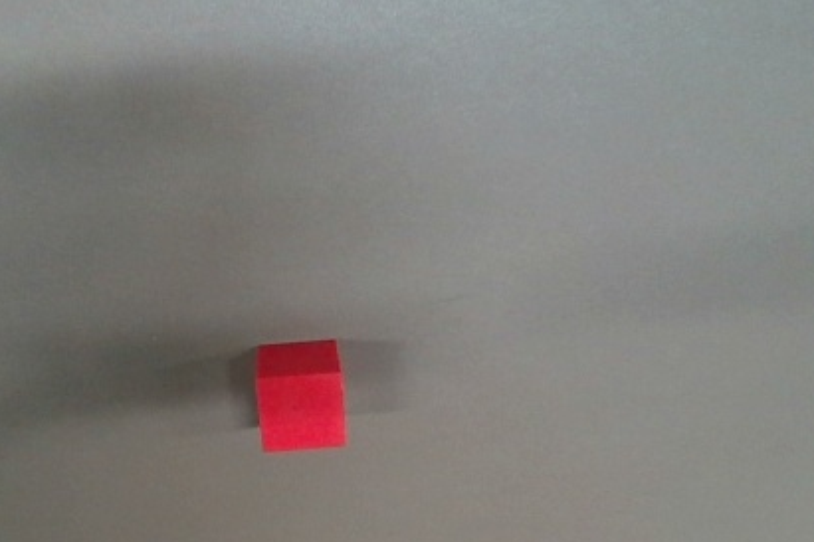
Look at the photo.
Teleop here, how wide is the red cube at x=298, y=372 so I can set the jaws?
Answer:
3.5 centimetres
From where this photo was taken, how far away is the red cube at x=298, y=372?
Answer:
31.2 centimetres
